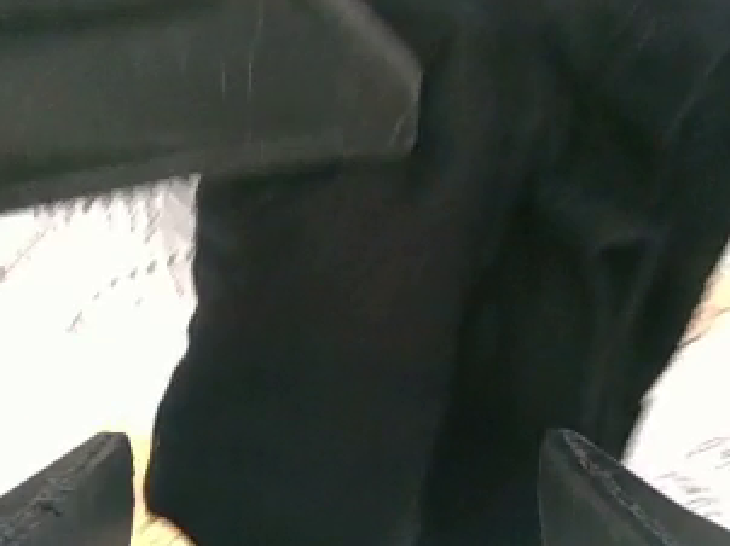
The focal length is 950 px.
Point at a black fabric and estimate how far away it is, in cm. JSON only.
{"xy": [431, 310], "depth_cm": 14.8}
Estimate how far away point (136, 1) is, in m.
0.113
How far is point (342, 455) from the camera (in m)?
0.155
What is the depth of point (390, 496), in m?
0.158
